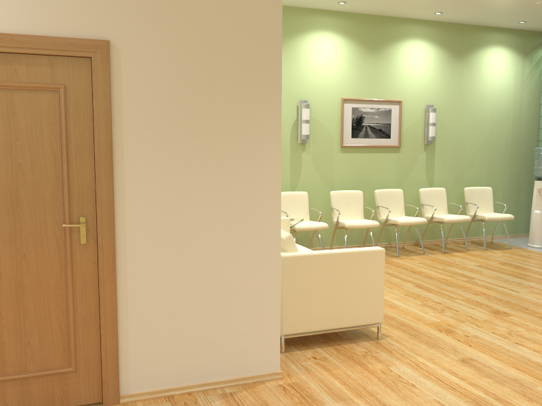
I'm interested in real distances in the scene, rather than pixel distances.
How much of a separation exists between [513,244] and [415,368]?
574cm

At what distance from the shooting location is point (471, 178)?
940cm

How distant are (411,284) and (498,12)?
4.20 meters

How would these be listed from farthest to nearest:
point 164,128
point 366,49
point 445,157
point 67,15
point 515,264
point 445,157 > point 366,49 > point 515,264 > point 164,128 > point 67,15

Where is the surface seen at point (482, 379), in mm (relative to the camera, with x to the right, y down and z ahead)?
(1409, 1183, 3935)

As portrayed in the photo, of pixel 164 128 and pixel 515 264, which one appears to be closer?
pixel 164 128

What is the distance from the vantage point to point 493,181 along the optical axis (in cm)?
955

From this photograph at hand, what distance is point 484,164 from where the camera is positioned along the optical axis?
9454 mm

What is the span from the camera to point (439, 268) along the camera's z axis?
24.4ft

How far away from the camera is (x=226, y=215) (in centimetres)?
375

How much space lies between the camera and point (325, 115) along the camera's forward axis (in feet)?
27.6

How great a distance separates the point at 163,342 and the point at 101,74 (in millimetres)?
1623

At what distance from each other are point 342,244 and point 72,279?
5663 millimetres

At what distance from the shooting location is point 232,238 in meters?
3.77

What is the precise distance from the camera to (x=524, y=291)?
6288mm

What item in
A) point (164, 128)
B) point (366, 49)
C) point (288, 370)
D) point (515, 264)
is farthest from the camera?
point (366, 49)

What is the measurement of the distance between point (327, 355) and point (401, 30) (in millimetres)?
5801

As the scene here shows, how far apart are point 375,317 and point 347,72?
4.65 metres

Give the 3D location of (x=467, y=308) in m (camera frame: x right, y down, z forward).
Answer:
(1.87, 1.01, 5.62)

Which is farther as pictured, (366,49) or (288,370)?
(366,49)

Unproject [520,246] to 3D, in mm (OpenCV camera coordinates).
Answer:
(3799, 664, 8989)

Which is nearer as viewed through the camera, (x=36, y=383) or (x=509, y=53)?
(x=36, y=383)

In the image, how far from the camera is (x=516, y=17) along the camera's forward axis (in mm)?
8508
